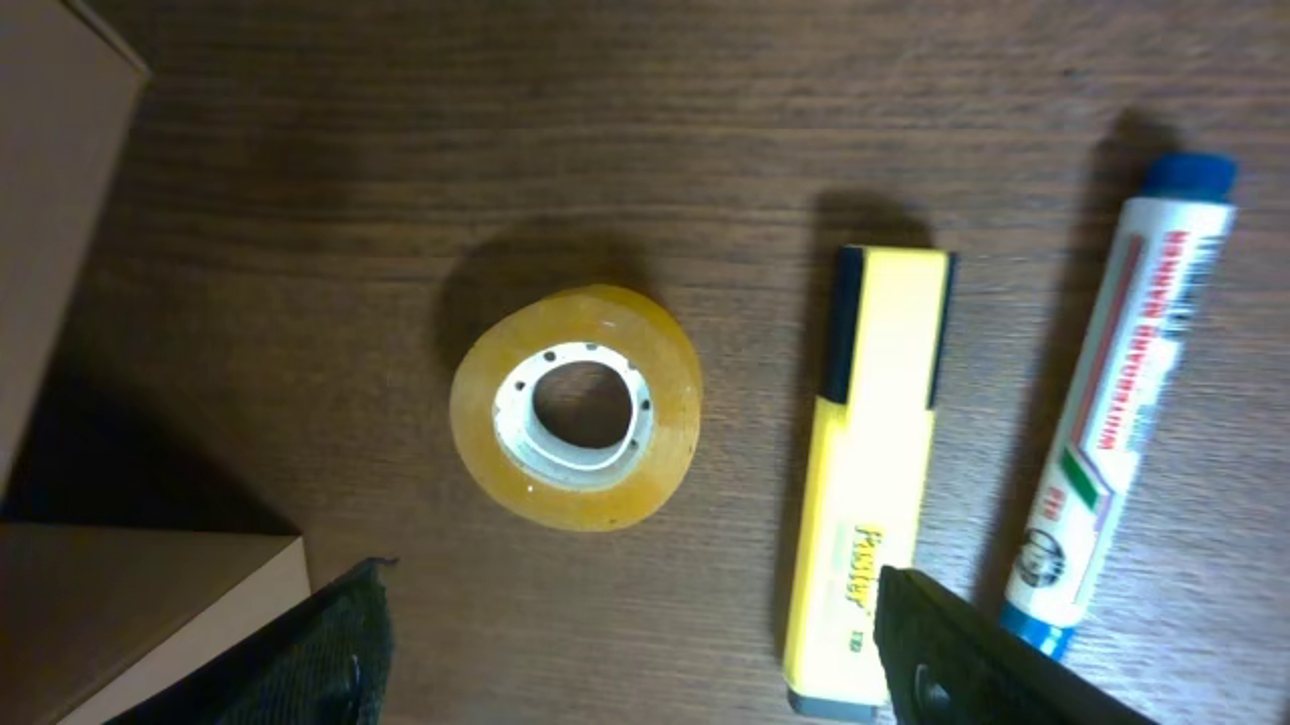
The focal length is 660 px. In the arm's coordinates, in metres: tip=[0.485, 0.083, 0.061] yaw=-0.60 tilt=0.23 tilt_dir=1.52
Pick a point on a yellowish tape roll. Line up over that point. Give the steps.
Yellowish tape roll: at (585, 490)
Going straight down, the gripper lands at: (667, 465)
Offset right in the picture ~ -0.019 m
Offset up in the picture ~ -0.008 m
Picture right, in the arm's axes = (cos(yaw), sin(yaw)) = (cos(-0.60), sin(-0.60)) = (0.825, -0.565)
Picture up, in the arm's axes = (-sin(yaw), cos(yaw)) = (0.565, 0.825)
Move = offset right * picture right + offset up * picture up = -0.019 * (0.825, -0.565) + (-0.008) * (0.565, 0.825) = (-0.020, 0.004) m
Target = tip + move = (0.485, 0.083) + (-0.020, 0.004) = (0.465, 0.087) m
Distance to move = sqrt((-0.020)**2 + 0.004**2) = 0.02040 m
Lined up before moving (within 0.02 m)? 0.02040 >= 0.02, so no
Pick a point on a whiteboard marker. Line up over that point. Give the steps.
Whiteboard marker: at (1176, 220)
Going straight down, the gripper lands at: (667, 465)
Offset right in the picture ~ 0.096 m
Offset up in the picture ~ 0.053 m
Picture right, in the arm's axes = (cos(yaw), sin(yaw)) = (cos(-0.60), sin(-0.60)) = (0.825, -0.565)
Picture up, in the arm's axes = (-sin(yaw), cos(yaw)) = (0.565, 0.825)
Move = offset right * picture right + offset up * picture up = 0.096 * (0.825, -0.565) + 0.053 * (0.565, 0.825) = (0.109, -0.011) m
Target = tip + move = (0.485, 0.083) + (0.109, -0.011) = (0.594, 0.072) m
Distance to move = sqrt(0.109**2 + (-0.011)**2) = 0.110 m
Lined up before moving (within 0.02 m)? 0.110 >= 0.02, so no
